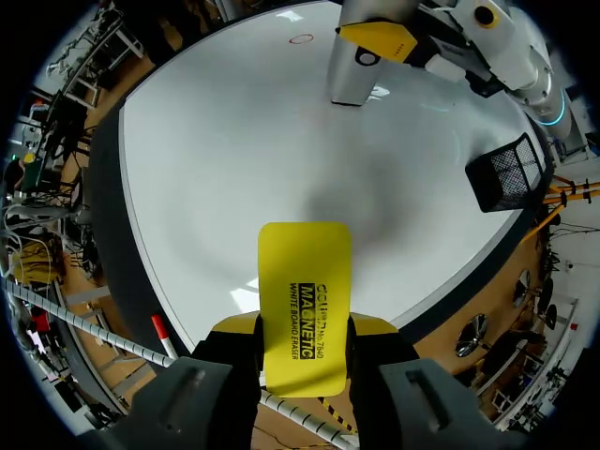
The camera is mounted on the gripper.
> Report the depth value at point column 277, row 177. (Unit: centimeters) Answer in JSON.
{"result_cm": 20.3}
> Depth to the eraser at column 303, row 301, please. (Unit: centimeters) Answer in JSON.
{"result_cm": 9.1}
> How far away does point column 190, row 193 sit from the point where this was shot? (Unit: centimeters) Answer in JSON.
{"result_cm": 20.7}
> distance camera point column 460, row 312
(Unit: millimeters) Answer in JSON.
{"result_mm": 201}
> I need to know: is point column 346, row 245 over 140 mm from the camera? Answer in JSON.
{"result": false}
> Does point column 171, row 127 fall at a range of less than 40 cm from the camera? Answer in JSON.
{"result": true}
